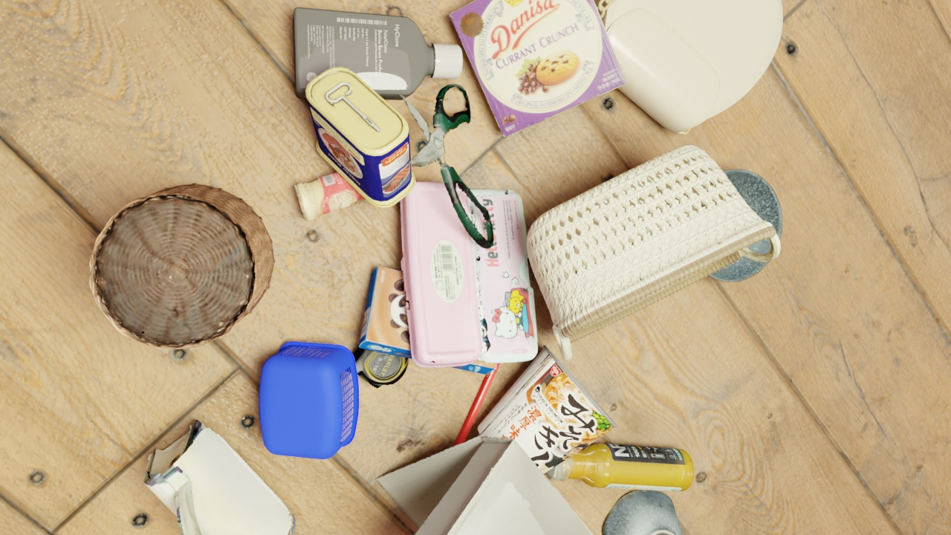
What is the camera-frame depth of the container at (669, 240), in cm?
72.5
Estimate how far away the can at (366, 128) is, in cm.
67.0
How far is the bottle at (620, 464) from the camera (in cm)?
84.5
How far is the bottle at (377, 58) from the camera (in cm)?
71.8
